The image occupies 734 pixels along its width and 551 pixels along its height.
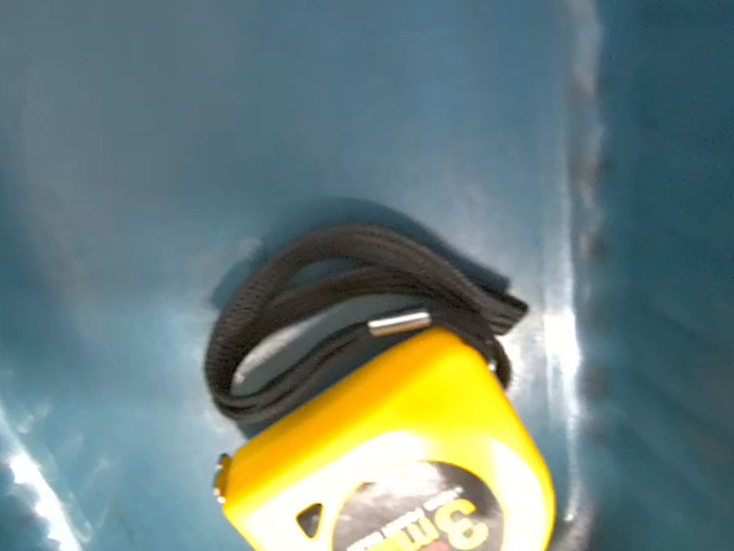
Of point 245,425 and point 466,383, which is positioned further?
point 245,425

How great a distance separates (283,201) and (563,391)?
0.078m

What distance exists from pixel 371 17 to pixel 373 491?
78 mm

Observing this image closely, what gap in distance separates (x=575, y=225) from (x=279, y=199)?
0.198 ft

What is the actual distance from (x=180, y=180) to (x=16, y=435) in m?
0.067

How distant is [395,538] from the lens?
104 mm

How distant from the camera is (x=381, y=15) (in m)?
0.099

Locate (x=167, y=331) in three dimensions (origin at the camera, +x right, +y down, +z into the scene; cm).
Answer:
(-4.2, 1.1, 11.2)

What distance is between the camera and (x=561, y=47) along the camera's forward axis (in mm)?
106

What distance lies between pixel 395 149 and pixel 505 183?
0.077 feet

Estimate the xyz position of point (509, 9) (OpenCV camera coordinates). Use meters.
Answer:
(0.024, -0.043, 0.102)

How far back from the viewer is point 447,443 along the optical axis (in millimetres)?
99

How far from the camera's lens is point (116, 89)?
94mm

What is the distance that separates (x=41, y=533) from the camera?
0.122 meters

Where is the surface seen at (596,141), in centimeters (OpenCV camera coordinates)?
(4.3, -2.3, 11.3)

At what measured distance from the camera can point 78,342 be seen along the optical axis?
0.110 m

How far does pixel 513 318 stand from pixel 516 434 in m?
0.026

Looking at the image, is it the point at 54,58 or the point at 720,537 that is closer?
the point at 54,58

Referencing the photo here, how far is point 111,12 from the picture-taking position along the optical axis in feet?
0.296

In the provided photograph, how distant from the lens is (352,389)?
103 millimetres
